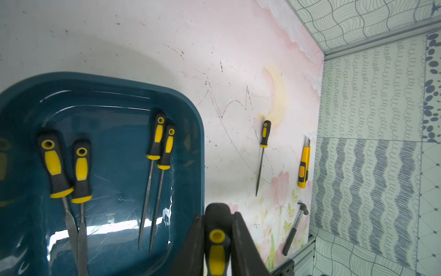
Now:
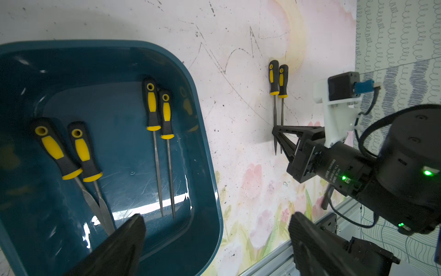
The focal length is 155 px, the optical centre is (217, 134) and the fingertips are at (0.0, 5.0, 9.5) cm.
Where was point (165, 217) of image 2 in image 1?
[140, 250]
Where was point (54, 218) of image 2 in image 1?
[26, 240]
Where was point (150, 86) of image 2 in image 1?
[161, 119]
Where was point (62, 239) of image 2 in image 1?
[27, 265]
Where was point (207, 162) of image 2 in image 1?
[200, 199]
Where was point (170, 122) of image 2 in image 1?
[170, 153]
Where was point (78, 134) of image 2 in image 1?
[82, 153]
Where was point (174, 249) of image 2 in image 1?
out of view
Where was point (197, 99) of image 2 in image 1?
[203, 139]
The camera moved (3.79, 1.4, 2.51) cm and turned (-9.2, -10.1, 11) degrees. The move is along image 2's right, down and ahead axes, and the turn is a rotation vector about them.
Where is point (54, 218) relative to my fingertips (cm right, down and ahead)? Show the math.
In image 1: (26, 240)
Lens distortion: small
With the camera's turn undone = (26, 240) rotated by (9.2, 10.1, -11) degrees = (111, 218)
Disparity in x = 111 - 54 = 57 px
Pixels from centre = 111 - 217 = -106 px
Depth = (focal length · move right - pixels from centre · move ahead) / disparity = (155 · 3.79 - (-106) · 2.51) / 57 = (587.45 - (-266.06)) / 57 = 853.51 / 57 = 15.0 cm
Right of the camera ≈ -15.8 cm
Down from the camera ≈ 7.6 cm
From the fingertips = (right, down, depth) - fingertips = (-15.8, 7.6, 15.0) - (0.0, 5.0, 9.5) = (-15.8, 2.6, 5.5) cm
Between the fingers? no
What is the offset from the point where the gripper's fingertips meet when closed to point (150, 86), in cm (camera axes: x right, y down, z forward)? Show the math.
In image 1: (161, 119)
Lens distortion: small
With the camera's turn undone = (161, 119) rotated by (9.2, 10.1, -11) degrees = (185, 103)
Disparity in x = 185 - 150 = 35 px
Pixels from centre = 185 - 217 = -32 px
Depth = (focal length · move right - pixels from centre · move ahead) / disparity = (155 · 3.79 - (-32) · 2.51) / 35 = (587.45 - (-80.32)) / 35 = 667.77 / 35 = 19.1 cm
Right of the camera ≈ -8.2 cm
Down from the camera ≈ -5.5 cm
From the fingertips = (right, down, depth) - fingertips = (-8.2, -5.5, 19.1) - (0.0, 5.0, 9.5) = (-8.2, -10.5, 9.6) cm
Between the fingers? no
